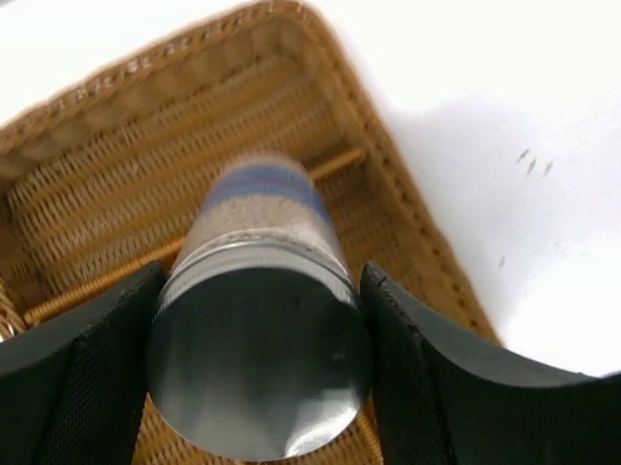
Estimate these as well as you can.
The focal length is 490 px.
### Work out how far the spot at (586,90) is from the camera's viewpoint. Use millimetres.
about 405 millimetres

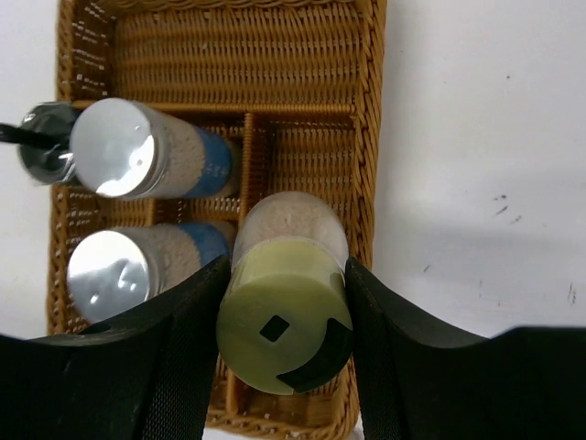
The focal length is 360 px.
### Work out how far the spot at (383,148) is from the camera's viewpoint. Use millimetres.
about 328 millimetres

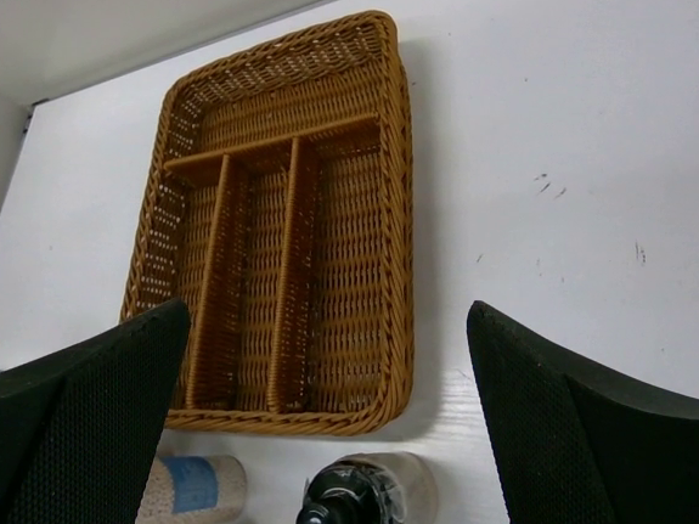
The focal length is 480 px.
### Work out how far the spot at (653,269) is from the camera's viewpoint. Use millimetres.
about 349 millimetres

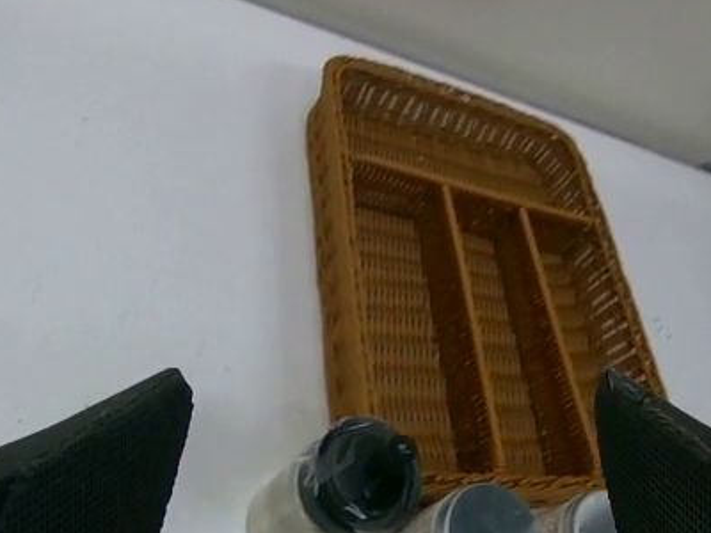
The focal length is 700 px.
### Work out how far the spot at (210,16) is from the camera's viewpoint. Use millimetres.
about 669 millimetres

